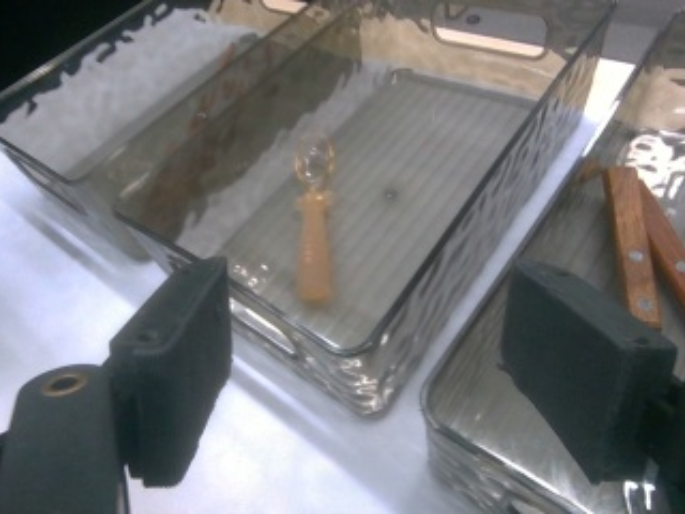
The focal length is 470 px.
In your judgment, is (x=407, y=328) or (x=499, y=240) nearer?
(x=407, y=328)

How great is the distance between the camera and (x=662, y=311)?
229 mm

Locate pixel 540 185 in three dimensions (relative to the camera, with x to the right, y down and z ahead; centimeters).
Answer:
(12.0, -4.4, 28.8)

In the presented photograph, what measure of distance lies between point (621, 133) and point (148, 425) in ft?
0.932

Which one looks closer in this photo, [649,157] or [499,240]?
[499,240]

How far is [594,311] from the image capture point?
78 millimetres

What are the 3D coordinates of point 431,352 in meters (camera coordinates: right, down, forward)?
(0.044, 0.048, 0.236)

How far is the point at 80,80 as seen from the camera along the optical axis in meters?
0.362

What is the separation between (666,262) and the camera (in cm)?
23.1

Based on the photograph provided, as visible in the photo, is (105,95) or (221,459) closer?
(221,459)

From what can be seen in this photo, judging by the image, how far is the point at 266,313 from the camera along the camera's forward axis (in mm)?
179

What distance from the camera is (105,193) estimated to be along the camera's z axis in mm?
260

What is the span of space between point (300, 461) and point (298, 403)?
0.090ft

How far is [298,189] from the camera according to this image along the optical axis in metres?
0.322

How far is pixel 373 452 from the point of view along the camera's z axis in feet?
0.696

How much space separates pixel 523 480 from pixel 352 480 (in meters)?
0.095

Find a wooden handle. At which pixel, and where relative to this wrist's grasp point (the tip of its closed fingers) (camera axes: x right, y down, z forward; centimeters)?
[313,243], offset (-2.2, -1.5, 16.1)

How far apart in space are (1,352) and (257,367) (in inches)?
6.74
